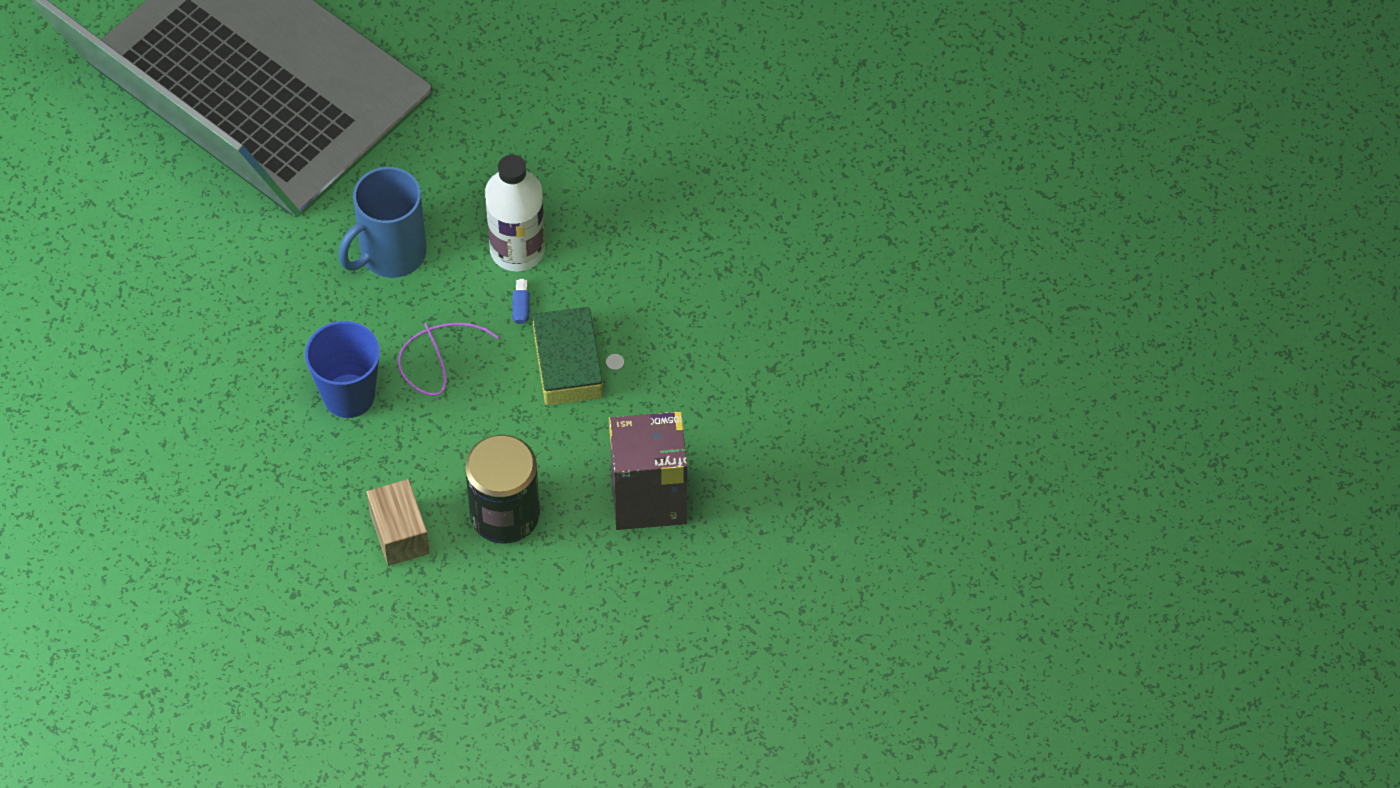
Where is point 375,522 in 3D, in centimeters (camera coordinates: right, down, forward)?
(-34.0, 13.5, 371.5)

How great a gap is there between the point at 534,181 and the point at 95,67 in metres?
0.575

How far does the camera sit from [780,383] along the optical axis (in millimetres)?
3840

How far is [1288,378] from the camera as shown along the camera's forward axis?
384.8cm

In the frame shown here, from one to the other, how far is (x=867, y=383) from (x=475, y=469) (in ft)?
1.514

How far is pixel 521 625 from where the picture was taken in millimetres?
3688

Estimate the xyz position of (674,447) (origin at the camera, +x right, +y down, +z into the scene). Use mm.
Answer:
(-26, 55, 3654)

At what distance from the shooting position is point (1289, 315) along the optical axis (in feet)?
12.760

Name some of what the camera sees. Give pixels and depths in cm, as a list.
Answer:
- block [398, 522]: 369.3 cm

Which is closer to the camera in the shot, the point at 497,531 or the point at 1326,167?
the point at 497,531

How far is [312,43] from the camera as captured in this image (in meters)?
4.054

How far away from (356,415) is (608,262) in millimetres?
334

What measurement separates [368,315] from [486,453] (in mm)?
297

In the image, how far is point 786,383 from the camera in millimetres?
3840

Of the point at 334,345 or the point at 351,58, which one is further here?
the point at 351,58

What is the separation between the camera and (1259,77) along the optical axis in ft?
13.299

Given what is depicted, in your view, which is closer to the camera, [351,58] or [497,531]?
[497,531]

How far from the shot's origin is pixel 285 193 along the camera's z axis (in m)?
3.948
